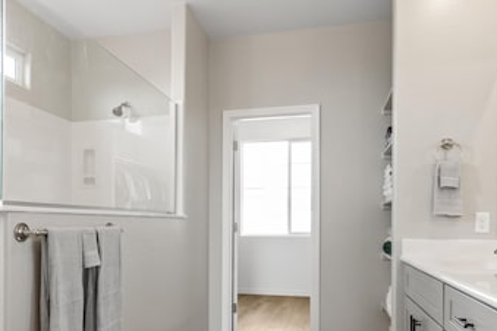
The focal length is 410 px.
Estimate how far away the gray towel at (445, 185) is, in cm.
238.9
